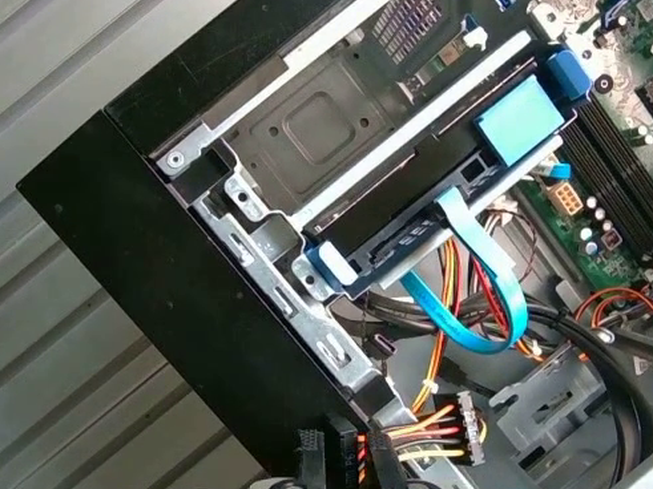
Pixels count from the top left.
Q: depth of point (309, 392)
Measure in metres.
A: 0.166 m or so.
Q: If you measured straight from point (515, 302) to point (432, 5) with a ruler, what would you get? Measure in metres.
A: It comes to 0.138 m.
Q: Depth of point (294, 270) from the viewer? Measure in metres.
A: The depth is 0.179 m.
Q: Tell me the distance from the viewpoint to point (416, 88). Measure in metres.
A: It's about 0.314 m away.
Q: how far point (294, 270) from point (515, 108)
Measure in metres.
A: approx 0.095 m
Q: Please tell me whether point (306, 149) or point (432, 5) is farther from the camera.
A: Point (306, 149) lies farther out.
